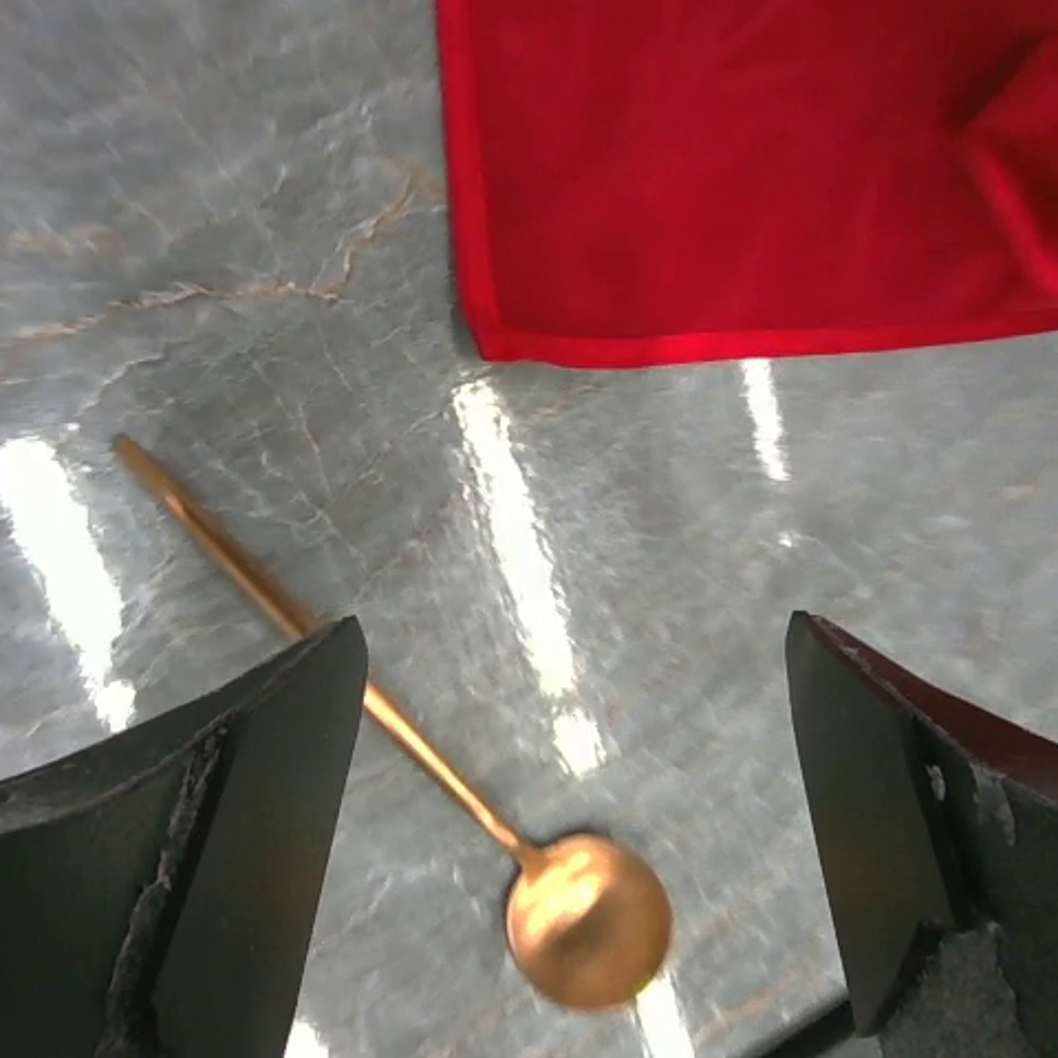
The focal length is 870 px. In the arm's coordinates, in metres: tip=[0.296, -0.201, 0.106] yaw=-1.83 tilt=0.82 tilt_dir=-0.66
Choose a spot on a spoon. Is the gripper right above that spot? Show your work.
Spoon: at (587, 904)
Going straight down, the gripper lands at: (444, 557)
Error right in the image ≈ 0.036 m
Error up in the image ≈ -0.104 m
Image right, in the arm's axes = (cos(yaw), sin(yaw)) = (cos(-1.83), sin(-1.83)) = (-0.256, -0.967)
Image up, in the arm's axes = (-sin(yaw), cos(yaw)) = (0.967, -0.256)
Move = error right × image right + error up × image up = 0.036 × (-0.256, -0.967) + (-0.104) × (0.967, -0.256) = (-0.110, -0.008) m
Goal = tip + move = (0.296, -0.201) + (-0.110, -0.008) = (0.186, -0.209) m
Length of the move = √((-0.110)² + (-0.008)²) = 0.110 m
Lined up (within 0.02 m)? 0.110 ≥ 0.02, so no
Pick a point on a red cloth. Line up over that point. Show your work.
Red cloth: at (695, 177)
Going straight down, the gripper lands at: (444, 557)
Error right in the image ≈ 0.074 m
Error up in the image ≈ 0.104 m
Image right, in the arm's axes = (cos(yaw), sin(yaw)) = (cos(-1.83), sin(-1.83)) = (-0.256, -0.967)
Image up, in the arm's axes = (-sin(yaw), cos(yaw)) = (0.967, -0.256)
Move = error right × image right + error up × image up = 0.074 × (-0.256, -0.967) + 0.104 × (0.967, -0.256) = (0.082, -0.098) m
Goal = tip + move = (0.296, -0.201) + (0.082, -0.098) = (0.378, -0.299) m
Length of the move = √(0.082² + (-0.098)²) = 0.128 m
Lined up before moving (within 0.02 m)? 0.128 ≥ 0.02, so no
